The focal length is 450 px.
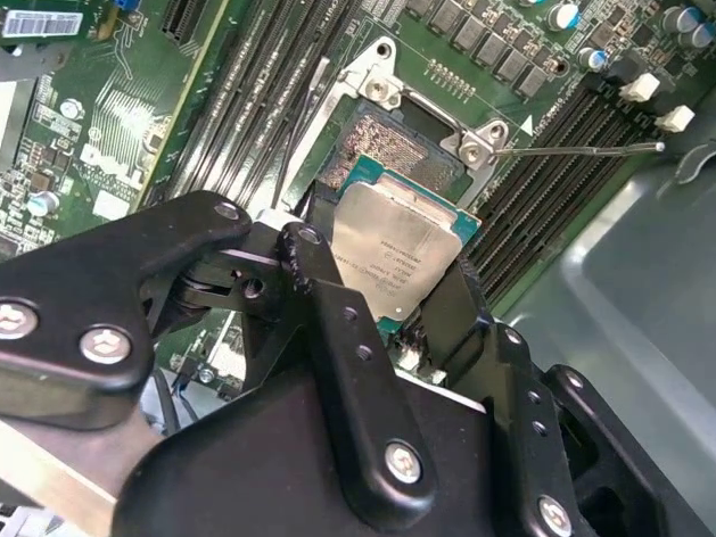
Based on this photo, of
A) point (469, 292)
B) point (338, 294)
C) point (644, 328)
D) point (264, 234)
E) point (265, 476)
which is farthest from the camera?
point (644, 328)

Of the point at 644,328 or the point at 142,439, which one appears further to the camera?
the point at 644,328

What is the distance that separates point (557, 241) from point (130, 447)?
198 millimetres

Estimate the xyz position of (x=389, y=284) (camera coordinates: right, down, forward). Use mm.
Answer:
(11, 6, 155)

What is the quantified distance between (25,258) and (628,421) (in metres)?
0.170

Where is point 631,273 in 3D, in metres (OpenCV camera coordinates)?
(0.110, 0.002, 0.180)

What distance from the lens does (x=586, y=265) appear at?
202mm

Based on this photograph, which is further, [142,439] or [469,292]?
[469,292]

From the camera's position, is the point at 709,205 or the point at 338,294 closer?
the point at 338,294

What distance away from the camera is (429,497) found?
0.061m

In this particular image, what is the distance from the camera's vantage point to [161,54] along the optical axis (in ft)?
0.559

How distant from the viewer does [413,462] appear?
0.065 meters

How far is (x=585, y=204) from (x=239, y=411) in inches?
7.21

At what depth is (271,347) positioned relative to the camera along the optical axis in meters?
0.099

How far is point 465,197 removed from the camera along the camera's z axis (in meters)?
0.198

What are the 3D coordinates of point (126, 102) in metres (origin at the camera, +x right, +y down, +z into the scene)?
(-0.092, -0.066, 0.178)

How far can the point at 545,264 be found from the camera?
0.712 feet

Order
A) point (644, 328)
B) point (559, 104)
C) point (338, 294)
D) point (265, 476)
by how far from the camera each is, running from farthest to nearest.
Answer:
1. point (559, 104)
2. point (644, 328)
3. point (338, 294)
4. point (265, 476)

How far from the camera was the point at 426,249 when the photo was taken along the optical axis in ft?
0.487

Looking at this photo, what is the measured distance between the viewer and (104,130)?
0.183m

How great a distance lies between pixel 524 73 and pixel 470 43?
0.026 m

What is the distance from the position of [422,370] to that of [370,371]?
0.509ft

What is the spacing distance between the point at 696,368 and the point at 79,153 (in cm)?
24.1
